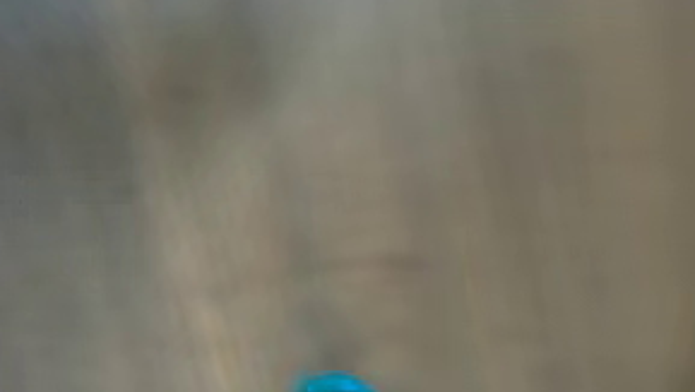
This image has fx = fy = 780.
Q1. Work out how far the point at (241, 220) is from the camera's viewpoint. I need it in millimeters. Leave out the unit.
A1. 316

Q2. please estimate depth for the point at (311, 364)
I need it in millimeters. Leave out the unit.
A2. 324

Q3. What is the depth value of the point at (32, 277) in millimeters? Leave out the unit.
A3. 295

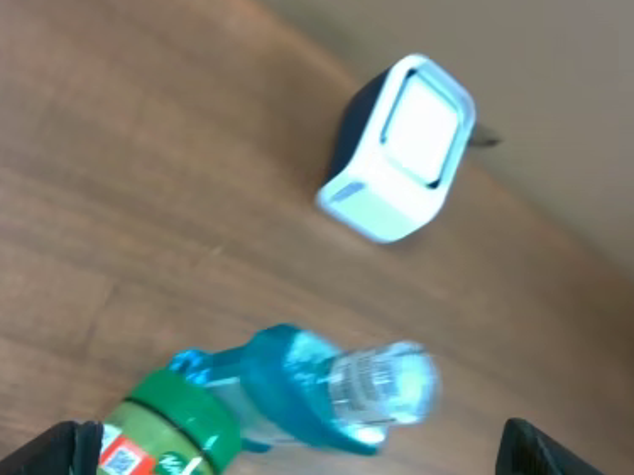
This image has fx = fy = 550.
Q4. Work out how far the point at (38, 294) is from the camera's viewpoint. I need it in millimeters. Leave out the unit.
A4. 300

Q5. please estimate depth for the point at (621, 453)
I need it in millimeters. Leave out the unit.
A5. 625

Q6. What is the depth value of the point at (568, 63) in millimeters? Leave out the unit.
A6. 490

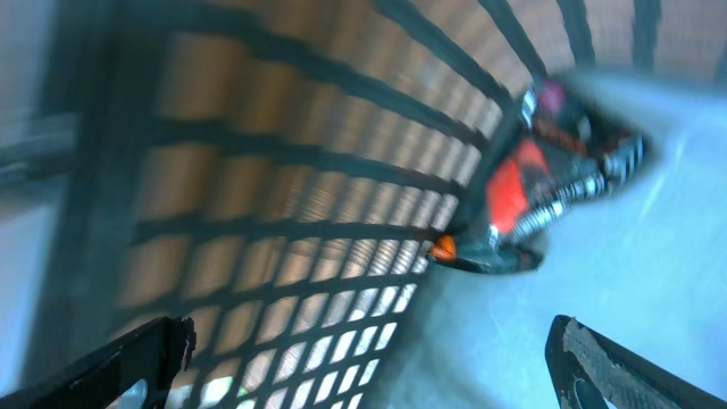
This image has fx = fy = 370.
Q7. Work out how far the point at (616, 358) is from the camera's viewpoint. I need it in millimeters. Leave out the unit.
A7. 70

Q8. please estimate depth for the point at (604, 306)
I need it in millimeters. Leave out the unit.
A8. 224

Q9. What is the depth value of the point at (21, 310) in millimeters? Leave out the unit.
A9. 119

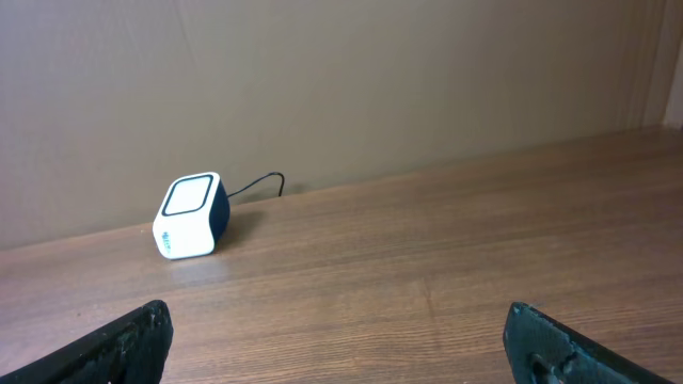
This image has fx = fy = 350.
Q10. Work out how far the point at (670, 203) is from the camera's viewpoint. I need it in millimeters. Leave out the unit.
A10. 402

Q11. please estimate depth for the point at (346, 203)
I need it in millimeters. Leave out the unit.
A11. 572

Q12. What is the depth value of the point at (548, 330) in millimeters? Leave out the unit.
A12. 76

